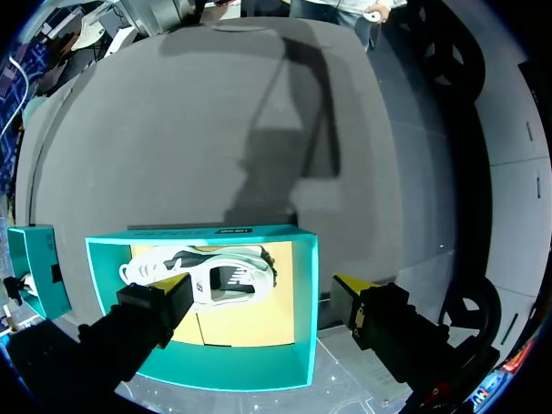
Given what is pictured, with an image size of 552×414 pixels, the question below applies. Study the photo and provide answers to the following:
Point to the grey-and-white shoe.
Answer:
[214,275]

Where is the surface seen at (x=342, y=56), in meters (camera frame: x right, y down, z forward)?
(0.189, -0.418, 0.393)

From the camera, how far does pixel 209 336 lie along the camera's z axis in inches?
13.65

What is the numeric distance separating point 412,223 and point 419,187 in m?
0.266

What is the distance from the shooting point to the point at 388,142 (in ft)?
1.320

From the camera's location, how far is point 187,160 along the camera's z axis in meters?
0.355

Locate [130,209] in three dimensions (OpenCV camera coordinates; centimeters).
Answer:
(-32.2, 0.6, 34.1)

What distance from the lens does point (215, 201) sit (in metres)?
0.361

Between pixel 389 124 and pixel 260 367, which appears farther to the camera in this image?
pixel 389 124

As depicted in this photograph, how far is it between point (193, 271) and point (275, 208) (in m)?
0.192

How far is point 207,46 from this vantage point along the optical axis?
0.357 meters

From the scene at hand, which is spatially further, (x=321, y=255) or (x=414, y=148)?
(x=414, y=148)

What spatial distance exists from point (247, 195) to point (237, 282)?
0.164 meters

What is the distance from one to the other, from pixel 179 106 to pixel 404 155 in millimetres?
1348

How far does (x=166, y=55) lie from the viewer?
0.345 meters

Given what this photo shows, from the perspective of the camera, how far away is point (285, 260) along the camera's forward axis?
0.369 meters

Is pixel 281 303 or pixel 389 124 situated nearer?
pixel 281 303

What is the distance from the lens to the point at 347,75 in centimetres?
39.3
